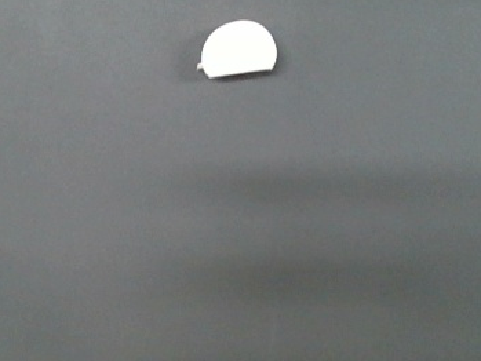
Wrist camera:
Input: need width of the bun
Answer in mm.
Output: Best guess: 64 millimetres.
